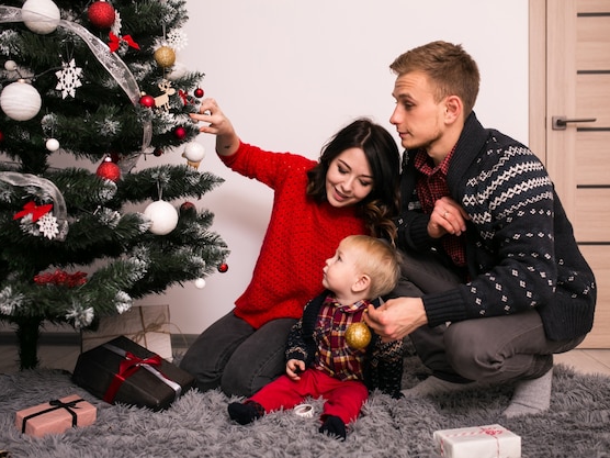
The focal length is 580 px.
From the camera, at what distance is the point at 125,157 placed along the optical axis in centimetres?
161

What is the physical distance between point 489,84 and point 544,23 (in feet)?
1.08

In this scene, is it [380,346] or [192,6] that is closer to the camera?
[380,346]

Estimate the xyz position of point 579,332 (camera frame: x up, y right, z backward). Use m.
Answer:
(-0.28, 0.74, -1.53)

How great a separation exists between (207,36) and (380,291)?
4.44 ft

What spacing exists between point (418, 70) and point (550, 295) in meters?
0.70

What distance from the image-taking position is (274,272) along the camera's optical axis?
186cm

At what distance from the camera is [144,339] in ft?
6.48

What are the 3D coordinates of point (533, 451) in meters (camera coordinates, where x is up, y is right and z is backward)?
(-0.51, 0.52, -1.30)

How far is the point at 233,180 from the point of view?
2.41 metres

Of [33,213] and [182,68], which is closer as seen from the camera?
[33,213]

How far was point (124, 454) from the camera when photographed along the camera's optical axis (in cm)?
129

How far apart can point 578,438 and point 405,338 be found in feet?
3.38

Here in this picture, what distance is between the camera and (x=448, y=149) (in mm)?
1626

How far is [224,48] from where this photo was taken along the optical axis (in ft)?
7.79

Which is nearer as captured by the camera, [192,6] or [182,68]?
[182,68]

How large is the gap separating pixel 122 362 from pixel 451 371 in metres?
0.93

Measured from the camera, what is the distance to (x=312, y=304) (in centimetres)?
168

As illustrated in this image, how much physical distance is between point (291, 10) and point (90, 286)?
4.83 feet

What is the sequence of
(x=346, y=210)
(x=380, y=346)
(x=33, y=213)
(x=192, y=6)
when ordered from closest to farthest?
(x=33, y=213) < (x=380, y=346) < (x=346, y=210) < (x=192, y=6)

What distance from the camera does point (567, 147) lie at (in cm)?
236

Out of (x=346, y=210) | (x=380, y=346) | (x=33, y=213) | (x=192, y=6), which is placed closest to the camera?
(x=33, y=213)

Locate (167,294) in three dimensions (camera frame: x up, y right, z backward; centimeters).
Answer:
(-28, -59, -246)
